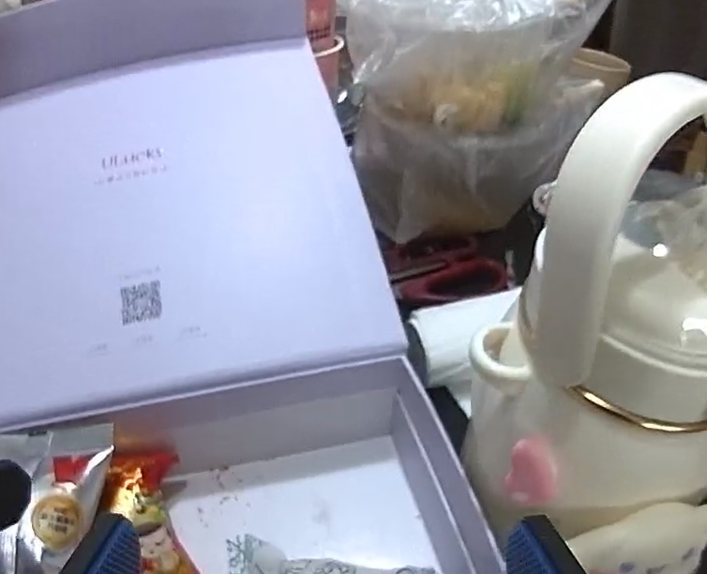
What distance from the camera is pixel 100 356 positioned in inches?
9.10

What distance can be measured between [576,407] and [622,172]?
6.7 centimetres

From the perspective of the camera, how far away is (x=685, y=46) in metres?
2.381

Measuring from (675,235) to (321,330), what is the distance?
0.499 feet

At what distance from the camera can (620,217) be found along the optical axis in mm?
117

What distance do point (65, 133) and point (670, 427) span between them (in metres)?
0.320

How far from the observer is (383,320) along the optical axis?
0.253 meters

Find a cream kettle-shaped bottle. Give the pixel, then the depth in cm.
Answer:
(636,379), 13.5 cm

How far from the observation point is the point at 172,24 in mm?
317

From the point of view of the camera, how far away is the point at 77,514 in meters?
0.186

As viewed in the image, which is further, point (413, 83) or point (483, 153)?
point (483, 153)

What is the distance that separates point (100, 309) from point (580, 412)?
0.660ft

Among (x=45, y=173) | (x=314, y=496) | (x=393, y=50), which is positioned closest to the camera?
(x=314, y=496)

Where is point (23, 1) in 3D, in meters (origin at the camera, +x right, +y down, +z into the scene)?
(-0.298, -0.279, 0.429)

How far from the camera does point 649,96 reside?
12.2cm

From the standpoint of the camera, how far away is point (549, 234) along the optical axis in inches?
5.20

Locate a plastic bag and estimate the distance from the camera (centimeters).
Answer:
(475, 80), 34.2 centimeters

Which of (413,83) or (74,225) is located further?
(413,83)

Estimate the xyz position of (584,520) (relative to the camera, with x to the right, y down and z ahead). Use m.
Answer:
(0.070, 0.067, 0.152)
